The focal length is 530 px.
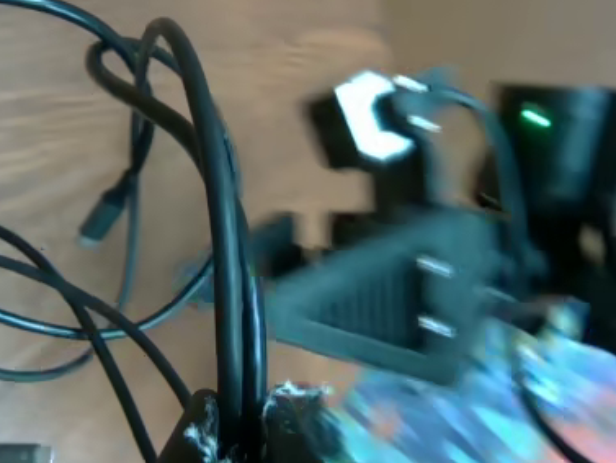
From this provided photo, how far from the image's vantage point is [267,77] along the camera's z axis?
0.566 metres

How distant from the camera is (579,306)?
27.5 cm

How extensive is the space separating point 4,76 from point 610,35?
26.96 inches

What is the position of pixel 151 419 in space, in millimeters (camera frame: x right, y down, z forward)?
(-127, 152, 417)

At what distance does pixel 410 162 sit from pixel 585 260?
0.114 metres

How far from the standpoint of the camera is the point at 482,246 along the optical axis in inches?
7.90

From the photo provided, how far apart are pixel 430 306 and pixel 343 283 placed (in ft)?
0.113

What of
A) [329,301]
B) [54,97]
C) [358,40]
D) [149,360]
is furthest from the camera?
[358,40]

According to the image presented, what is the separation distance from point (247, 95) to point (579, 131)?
340 millimetres

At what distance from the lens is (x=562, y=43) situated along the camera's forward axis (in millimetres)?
714

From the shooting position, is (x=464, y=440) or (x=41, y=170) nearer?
(x=41, y=170)

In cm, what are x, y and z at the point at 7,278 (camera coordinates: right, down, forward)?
(-19.6, 3.1, 32.6)

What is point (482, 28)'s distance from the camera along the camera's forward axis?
75.2cm

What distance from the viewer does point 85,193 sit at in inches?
14.86

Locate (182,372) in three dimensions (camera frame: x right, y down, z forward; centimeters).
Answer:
(-10.9, 12.1, 44.8)

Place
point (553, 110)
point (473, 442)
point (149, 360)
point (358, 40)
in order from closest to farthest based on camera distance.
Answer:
point (553, 110)
point (149, 360)
point (358, 40)
point (473, 442)

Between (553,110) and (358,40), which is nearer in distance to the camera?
(553,110)

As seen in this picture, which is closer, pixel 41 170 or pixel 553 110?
pixel 553 110

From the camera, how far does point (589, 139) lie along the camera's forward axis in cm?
27.2

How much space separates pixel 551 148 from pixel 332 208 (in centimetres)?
39.9

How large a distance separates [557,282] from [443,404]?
2.704 ft

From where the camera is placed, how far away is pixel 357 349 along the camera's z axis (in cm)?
18.8

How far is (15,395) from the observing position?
32.7 cm
